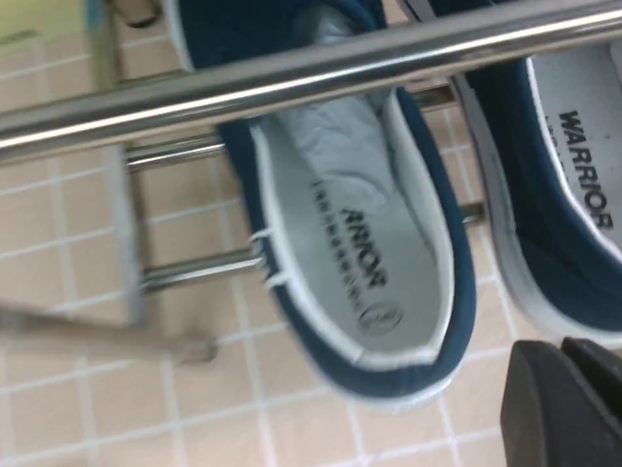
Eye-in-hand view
Taking 16cm as the threshold, is point [337, 434] beyond it from the camera? (yes/no)
Yes.

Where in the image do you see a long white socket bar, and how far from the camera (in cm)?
Long white socket bar not visible.

At which pixel can you see a rack bar, and how far away, in cm?
[297, 78], 13.1cm

